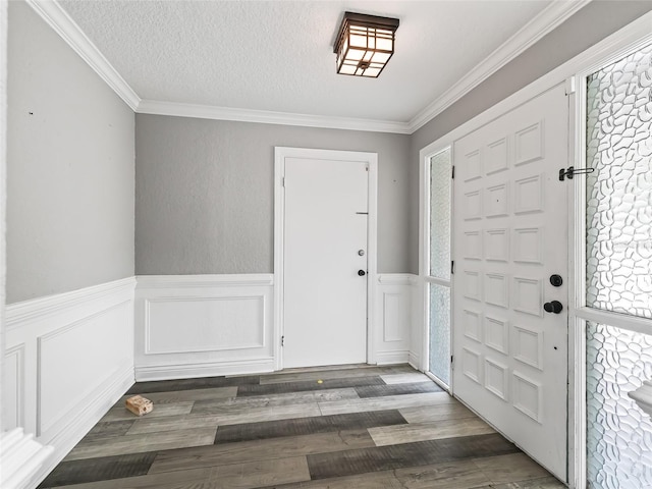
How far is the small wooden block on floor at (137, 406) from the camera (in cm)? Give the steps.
Endpoints: (125, 405), (153, 405)
True span ≈ 20.4 cm
Apparent span = 153 - 125 = 28 px
Focal length ≈ 330 px
Distance = focal length · true span / apparent span = 330 · 20.4 / 28 = 240.4 cm
